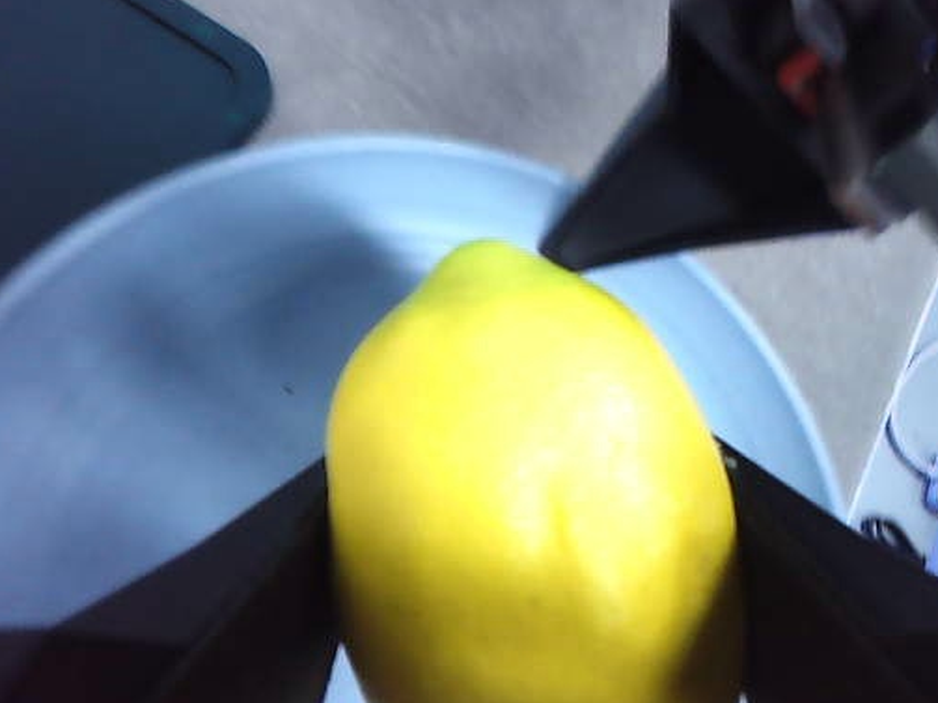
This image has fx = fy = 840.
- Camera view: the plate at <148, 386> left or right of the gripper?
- Left, judging by the image.
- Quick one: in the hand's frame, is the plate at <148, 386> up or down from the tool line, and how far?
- You'd move 3.3 centimeters down.
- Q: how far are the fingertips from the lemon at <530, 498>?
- roughly 4.4 centimeters
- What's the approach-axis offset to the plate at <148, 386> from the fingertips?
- About 9.4 centimeters along the axis.
